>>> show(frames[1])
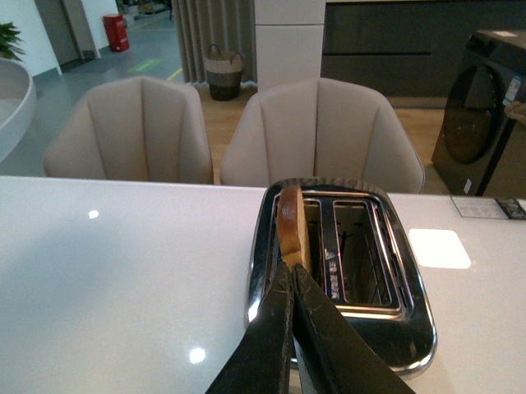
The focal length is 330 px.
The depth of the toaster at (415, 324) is 24.4 centimetres.
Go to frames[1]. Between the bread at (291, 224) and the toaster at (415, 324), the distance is 12.4 centimetres.
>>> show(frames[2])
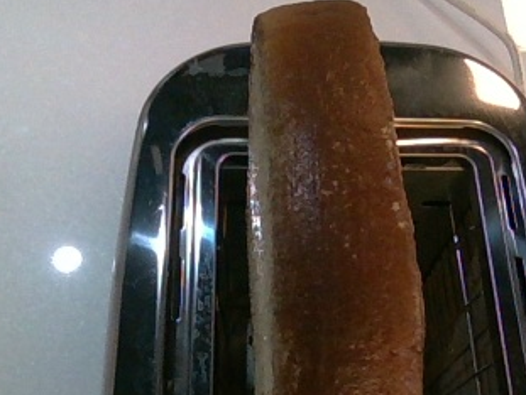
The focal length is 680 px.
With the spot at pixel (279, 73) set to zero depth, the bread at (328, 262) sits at -2.0 centimetres.
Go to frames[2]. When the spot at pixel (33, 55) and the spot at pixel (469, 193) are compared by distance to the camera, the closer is the spot at pixel (469, 193).
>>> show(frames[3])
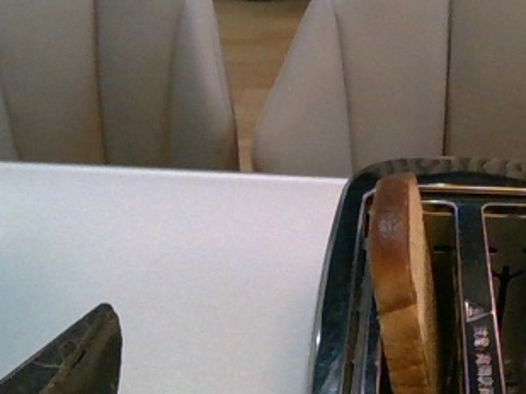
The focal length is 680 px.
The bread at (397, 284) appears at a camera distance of 28.9 centimetres.
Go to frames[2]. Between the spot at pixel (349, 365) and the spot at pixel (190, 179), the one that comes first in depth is the spot at pixel (349, 365).
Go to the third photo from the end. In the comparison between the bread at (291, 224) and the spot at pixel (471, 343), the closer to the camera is the bread at (291, 224).
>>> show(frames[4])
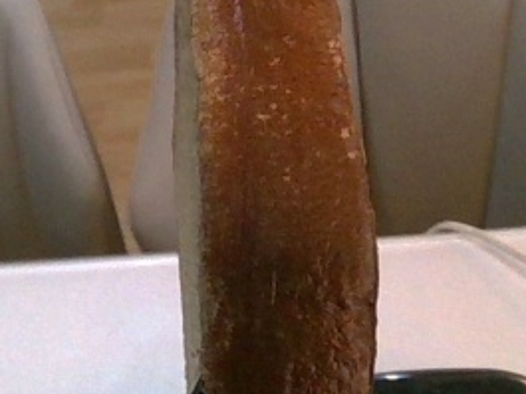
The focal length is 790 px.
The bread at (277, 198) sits 8.2 centimetres from the camera.
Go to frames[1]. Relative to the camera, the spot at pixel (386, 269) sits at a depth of 29.7 centimetres.
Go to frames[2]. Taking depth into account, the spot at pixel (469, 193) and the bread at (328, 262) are 17.4 centimetres apart.
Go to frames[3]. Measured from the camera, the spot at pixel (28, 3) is 98.1 centimetres away.
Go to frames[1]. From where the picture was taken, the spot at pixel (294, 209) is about 30.3 centimetres away.
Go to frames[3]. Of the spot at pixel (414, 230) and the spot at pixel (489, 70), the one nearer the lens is the spot at pixel (414, 230).
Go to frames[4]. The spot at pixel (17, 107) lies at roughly 82.4 centimetres from the camera.
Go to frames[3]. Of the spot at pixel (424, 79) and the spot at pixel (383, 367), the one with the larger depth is the spot at pixel (424, 79).
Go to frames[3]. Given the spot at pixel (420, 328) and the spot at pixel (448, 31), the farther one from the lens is the spot at pixel (448, 31).
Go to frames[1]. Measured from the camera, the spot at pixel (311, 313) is 7.6 centimetres away.
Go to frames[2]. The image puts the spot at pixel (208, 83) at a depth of 25.4 centimetres.
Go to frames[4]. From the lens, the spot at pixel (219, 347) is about 7.9 centimetres away.
